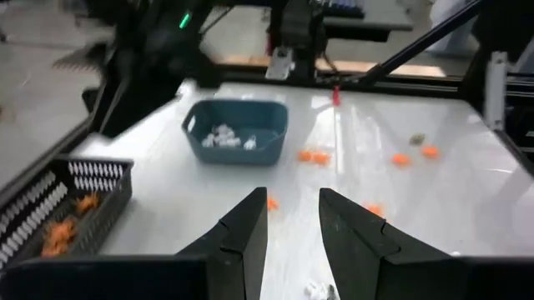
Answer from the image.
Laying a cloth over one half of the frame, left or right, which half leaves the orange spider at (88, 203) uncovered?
right

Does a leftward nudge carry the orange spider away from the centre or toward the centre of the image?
away from the centre

